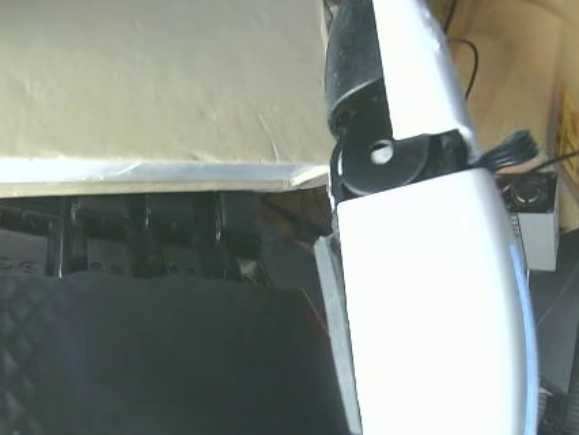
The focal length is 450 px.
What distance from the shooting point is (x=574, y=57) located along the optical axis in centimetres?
59.1

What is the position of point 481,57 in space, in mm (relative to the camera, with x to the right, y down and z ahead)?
(245, -203, 620)

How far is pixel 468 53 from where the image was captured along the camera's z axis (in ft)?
2.077

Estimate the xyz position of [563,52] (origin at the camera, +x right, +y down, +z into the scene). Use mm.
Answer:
(324, -194, 576)

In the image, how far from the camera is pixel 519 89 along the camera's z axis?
1.890 feet

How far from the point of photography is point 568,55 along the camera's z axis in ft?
1.904

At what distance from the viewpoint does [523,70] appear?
1.908ft

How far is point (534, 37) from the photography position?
588mm

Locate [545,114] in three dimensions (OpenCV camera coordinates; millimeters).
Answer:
(291, -116, 550)

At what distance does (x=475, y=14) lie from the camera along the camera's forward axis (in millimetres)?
648

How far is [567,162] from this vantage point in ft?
1.850

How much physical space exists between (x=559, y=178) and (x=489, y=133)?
93mm

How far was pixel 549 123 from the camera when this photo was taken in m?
0.547
